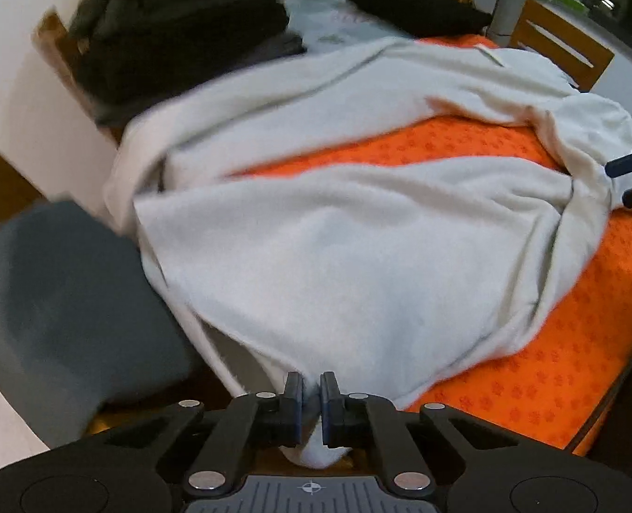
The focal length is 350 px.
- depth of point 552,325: 27 centimetres
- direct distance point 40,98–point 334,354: 105 centimetres
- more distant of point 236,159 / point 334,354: point 236,159
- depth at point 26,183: 24 centimetres
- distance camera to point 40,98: 69 centimetres
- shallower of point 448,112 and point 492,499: point 492,499
